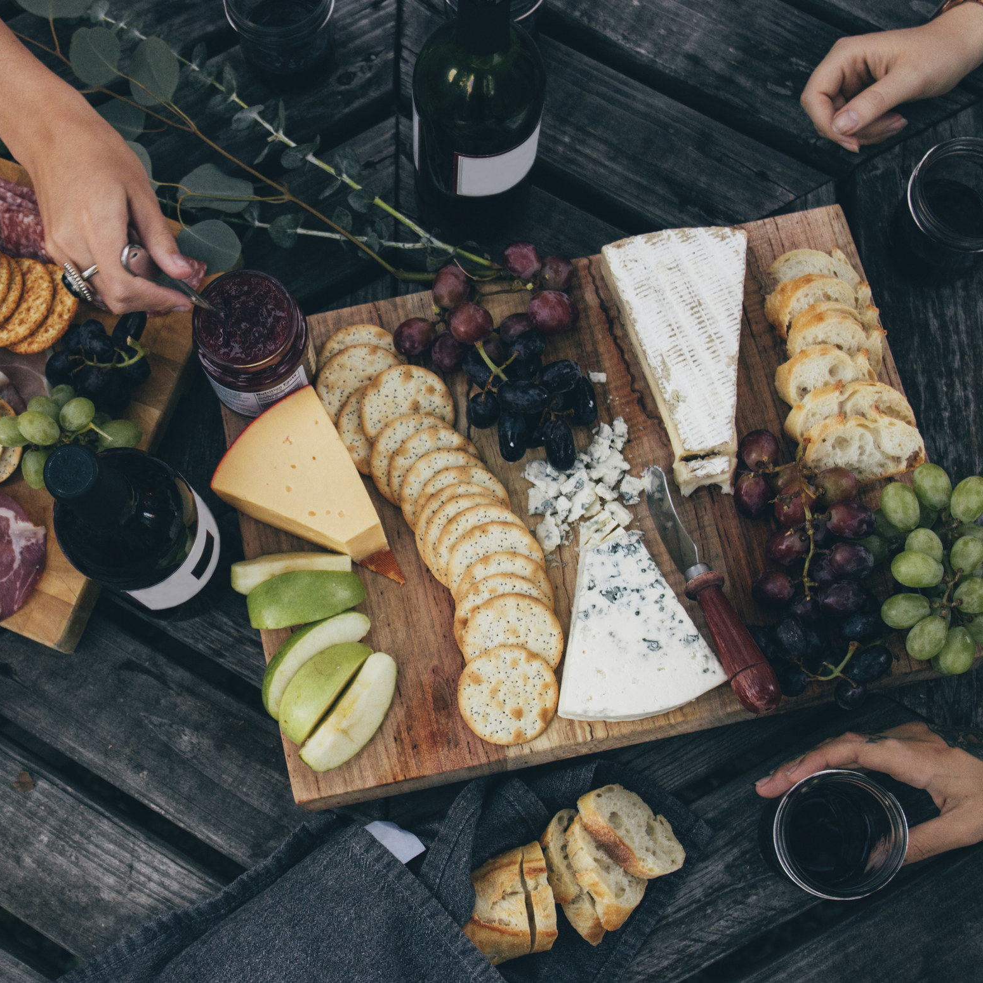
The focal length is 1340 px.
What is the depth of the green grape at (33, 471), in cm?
82.2
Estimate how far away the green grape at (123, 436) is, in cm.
81.2
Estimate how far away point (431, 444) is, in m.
0.822
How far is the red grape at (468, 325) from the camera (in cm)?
80.8
